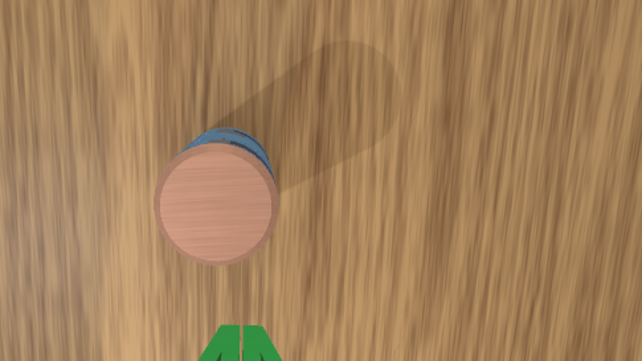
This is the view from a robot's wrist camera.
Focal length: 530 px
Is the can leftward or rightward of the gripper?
left
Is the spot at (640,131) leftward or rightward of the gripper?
right
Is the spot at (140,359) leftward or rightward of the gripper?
left
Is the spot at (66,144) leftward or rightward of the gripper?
left
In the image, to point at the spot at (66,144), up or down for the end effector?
up
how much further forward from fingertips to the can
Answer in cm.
16.8
